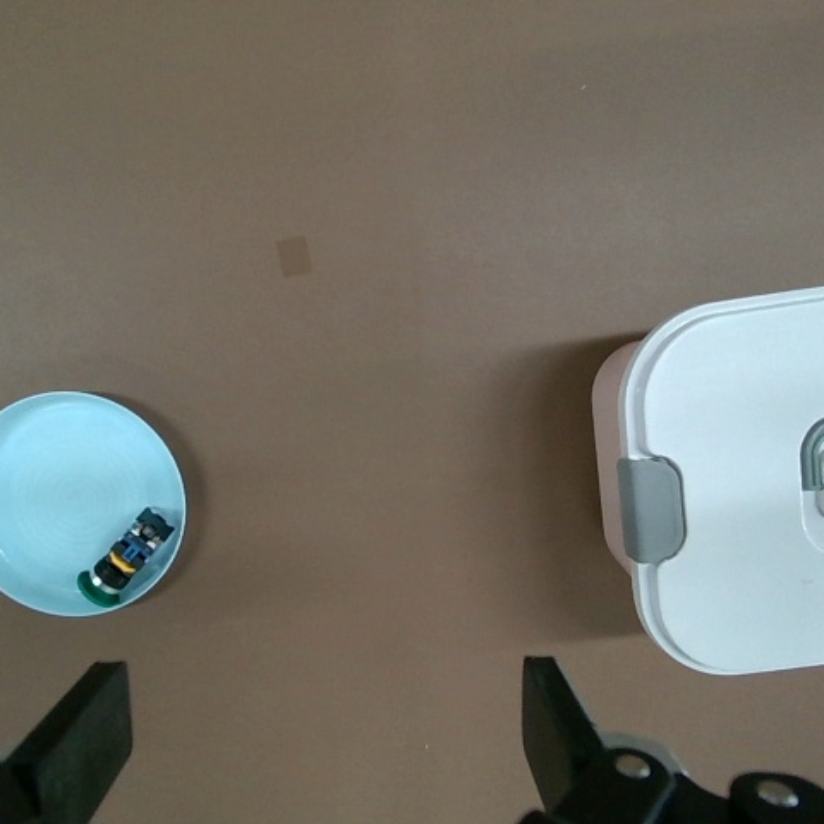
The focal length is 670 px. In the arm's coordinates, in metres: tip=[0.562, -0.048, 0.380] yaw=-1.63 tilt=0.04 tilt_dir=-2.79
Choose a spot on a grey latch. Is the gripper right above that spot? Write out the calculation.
Grey latch: at (651, 493)
Going straight down, the gripper lands at: (353, 438)
Gap right in the picture: about 0.180 m
Gap up in the picture: about -0.015 m
Picture right, in the arm's axes = (cos(yaw), sin(yaw)) = (cos(-1.63), sin(-1.63)) = (-0.059, -0.998)
Picture up, in the arm's axes = (-sin(yaw), cos(yaw)) = (0.998, -0.059)
Move = gap right * picture right + gap up * picture up = 0.180 * (-0.059, -0.998) + (-0.015) * (0.998, -0.059) = (-0.026, -0.179) m
Goal = tip + move = (0.562, -0.048) + (-0.026, -0.179) = (0.536, -0.227) m
Distance to move = sqrt((-0.026)^2 + (-0.179)^2) = 0.181 m
Lined up (within 0.02 m)? 0.181 >= 0.02, so no
